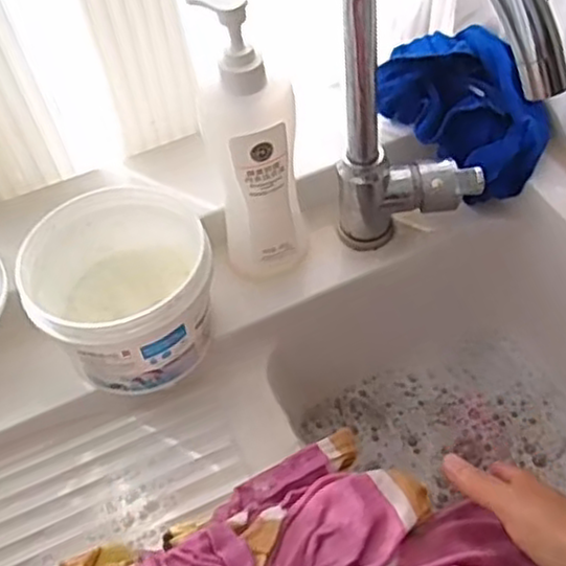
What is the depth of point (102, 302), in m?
0.501
